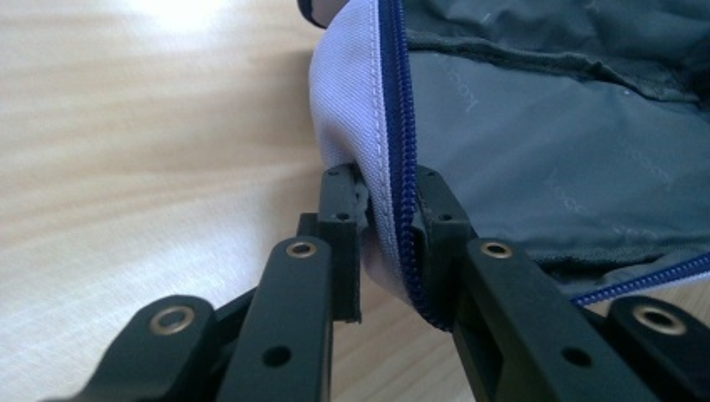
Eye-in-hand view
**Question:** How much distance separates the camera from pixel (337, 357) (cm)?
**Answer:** 15.7 cm or so.

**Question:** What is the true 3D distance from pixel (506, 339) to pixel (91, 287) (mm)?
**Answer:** ~151 mm

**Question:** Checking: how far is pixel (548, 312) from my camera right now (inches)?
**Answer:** Its depth is about 2.3 in.

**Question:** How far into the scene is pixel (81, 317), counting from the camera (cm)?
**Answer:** Somewhere near 13.5 cm.

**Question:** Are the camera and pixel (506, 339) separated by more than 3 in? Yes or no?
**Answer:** No.

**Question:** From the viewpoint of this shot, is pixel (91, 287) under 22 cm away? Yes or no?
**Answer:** Yes.

